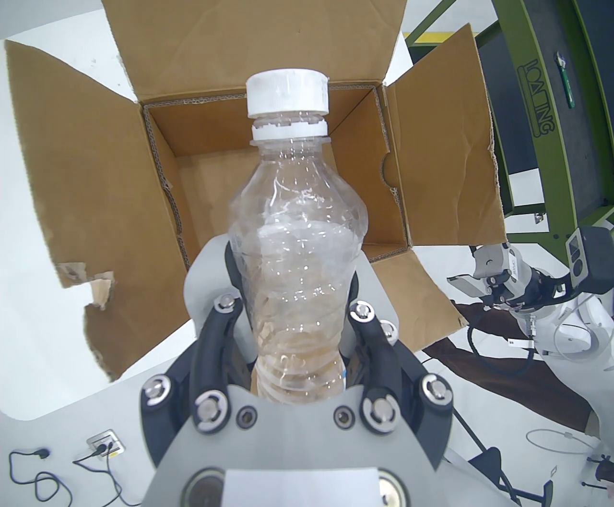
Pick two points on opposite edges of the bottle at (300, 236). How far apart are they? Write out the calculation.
True size: about 5.9 cm
Opposite edges: (229, 227), (361, 245)
Apparent size = sqrt((361 - 229)^2 + (245 - 227)^2) = 133 px
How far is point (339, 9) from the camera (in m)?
0.213
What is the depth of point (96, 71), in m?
0.334
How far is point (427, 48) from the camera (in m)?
0.703
